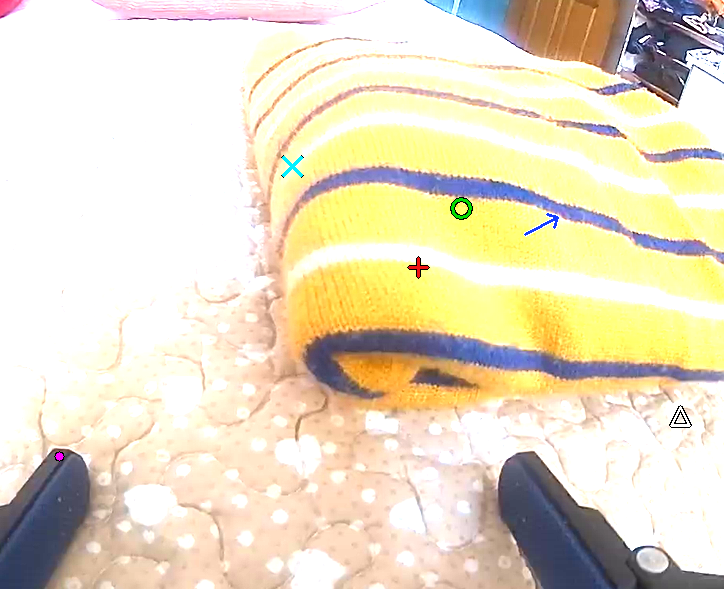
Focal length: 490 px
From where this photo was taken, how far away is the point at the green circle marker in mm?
109 mm
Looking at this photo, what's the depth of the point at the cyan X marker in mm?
117 mm
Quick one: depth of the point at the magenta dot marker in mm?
82 mm
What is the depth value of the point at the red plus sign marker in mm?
94 mm
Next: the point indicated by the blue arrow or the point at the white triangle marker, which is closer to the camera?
The point indicated by the blue arrow
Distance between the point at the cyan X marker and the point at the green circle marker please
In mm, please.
42 mm
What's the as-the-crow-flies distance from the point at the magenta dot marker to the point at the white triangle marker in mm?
185 mm
